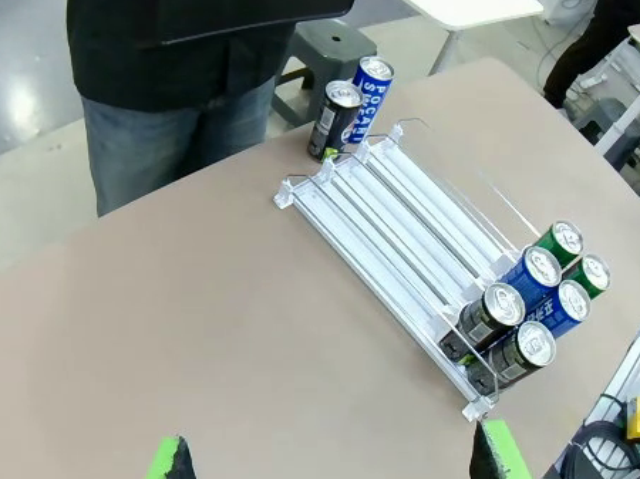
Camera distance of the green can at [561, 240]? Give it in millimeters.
The green can at [561, 240] sits about 569 mm away.
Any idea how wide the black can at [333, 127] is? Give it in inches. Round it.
2 in wide.
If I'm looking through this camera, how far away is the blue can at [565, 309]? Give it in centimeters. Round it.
It's about 52 cm away.
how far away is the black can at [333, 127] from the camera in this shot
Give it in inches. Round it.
About 26 in from the camera.
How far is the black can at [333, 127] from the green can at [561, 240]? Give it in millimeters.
That's roughly 330 mm.
